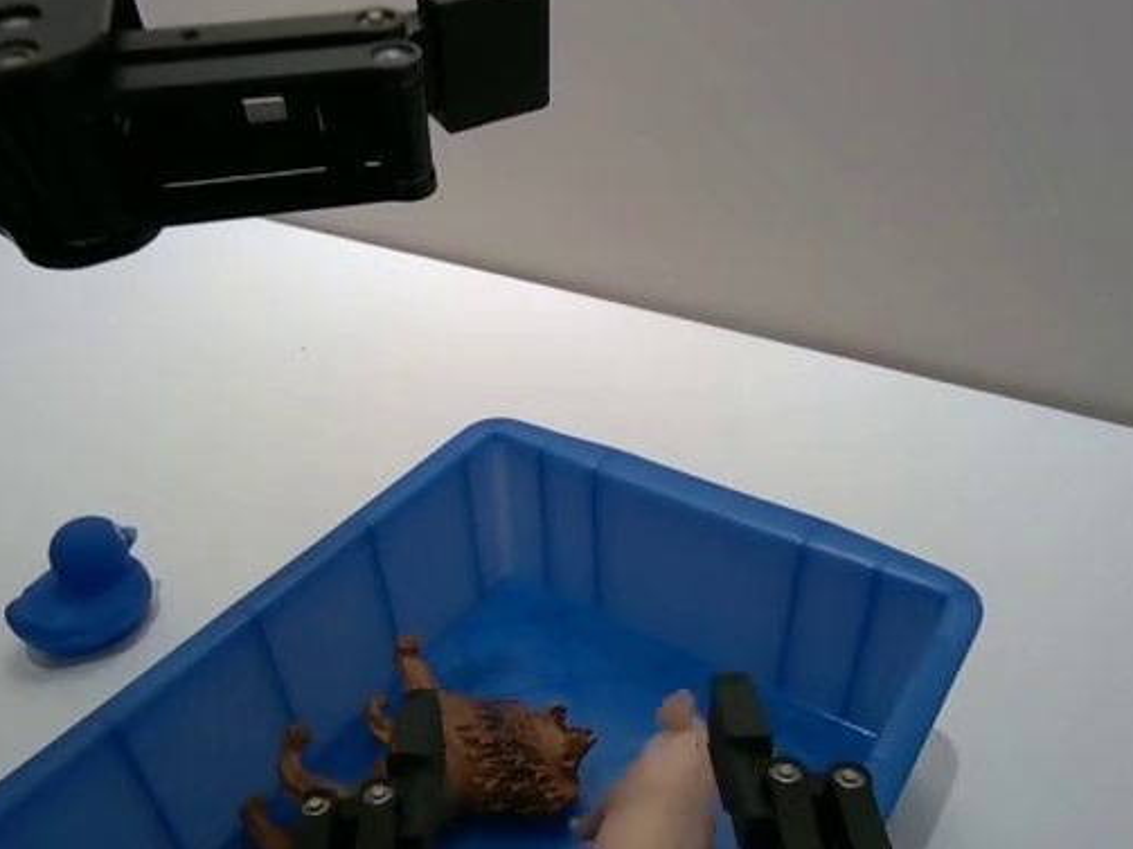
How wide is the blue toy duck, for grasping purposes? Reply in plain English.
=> A grasp on the blue toy duck requires a jaw opening of about 4.0 centimetres.
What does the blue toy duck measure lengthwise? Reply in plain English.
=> The longest measurement of the blue toy duck is around 5.8 centimetres.
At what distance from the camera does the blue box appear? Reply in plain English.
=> The z-distance from the camera to the blue box is 33.7 centimetres.
